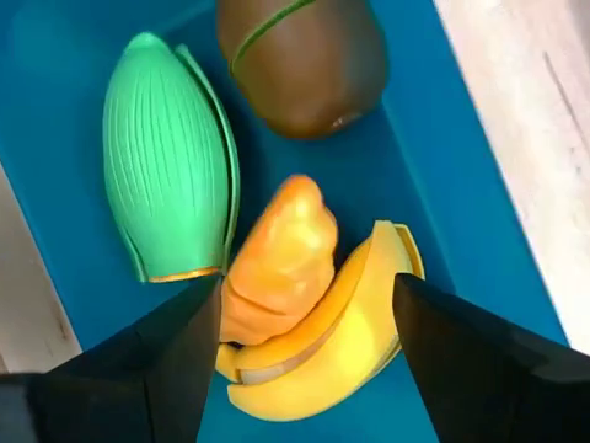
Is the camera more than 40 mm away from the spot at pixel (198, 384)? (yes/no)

Yes

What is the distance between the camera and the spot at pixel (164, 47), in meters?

Roughly 0.148 m

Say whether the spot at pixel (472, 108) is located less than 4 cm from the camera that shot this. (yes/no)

No

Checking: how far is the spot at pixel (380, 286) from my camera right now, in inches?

Roughly 5.6 in

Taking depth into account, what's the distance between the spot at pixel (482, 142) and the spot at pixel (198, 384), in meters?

Roughly 0.086 m

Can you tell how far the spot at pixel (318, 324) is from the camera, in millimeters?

Roughly 145 mm

